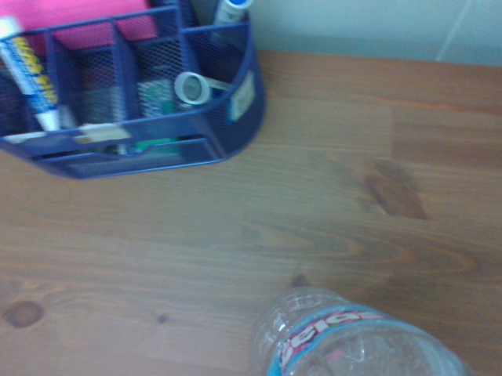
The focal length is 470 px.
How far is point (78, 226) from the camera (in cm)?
39.0
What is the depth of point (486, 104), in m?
0.381
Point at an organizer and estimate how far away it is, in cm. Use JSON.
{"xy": [133, 132], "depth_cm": 30.9}
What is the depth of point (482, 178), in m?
0.372
